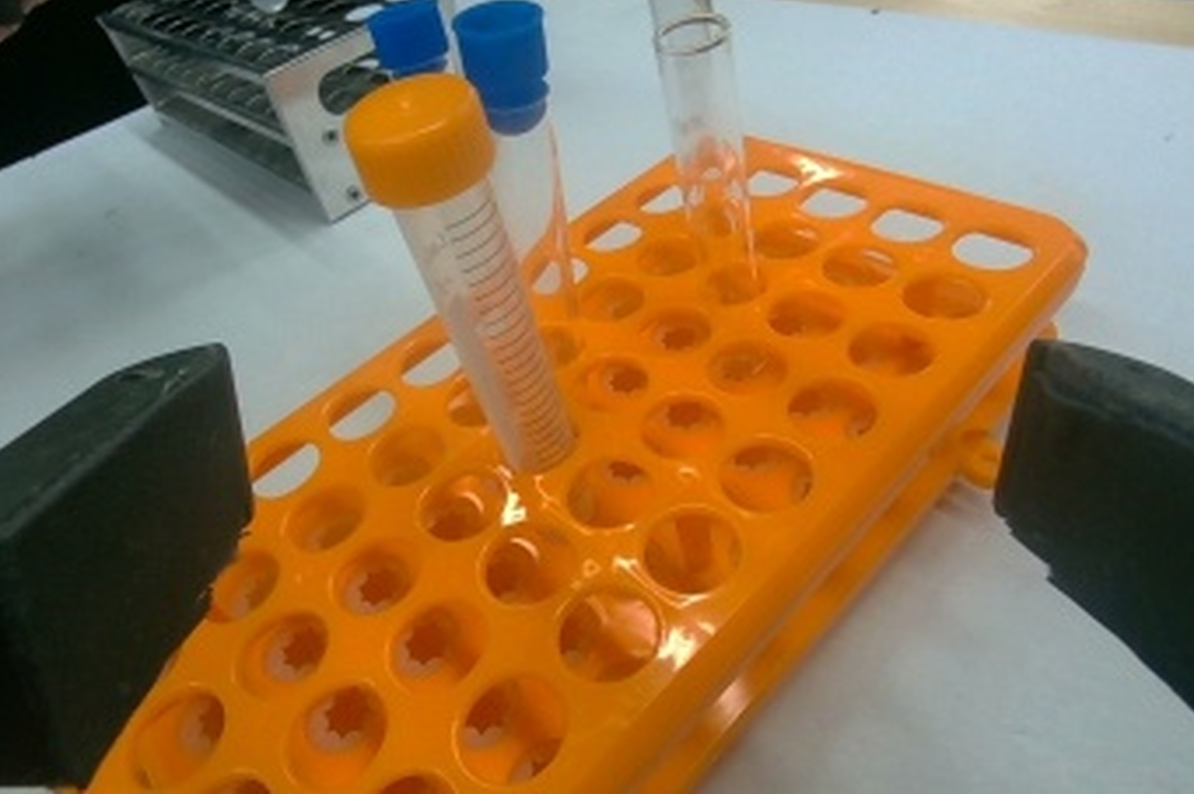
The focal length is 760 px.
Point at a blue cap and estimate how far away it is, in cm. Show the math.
Location: (498, 29)
Endpoints: (494, 1), (511, 129)
Size in pixels = √((511 - 494)² + (129 - 1)²) = 129 px
Actual size ≈ 2.2 cm
Distance = focal length × actual size / size in pixels = 760 × 2.2 / 129 = 13.0 cm
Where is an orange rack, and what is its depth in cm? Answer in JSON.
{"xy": [488, 627], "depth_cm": 14.2}
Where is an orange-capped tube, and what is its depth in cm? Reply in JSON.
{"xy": [421, 141], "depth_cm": 10.7}
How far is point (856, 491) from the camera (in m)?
0.15
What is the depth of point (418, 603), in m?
0.15
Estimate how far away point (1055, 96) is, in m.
0.32
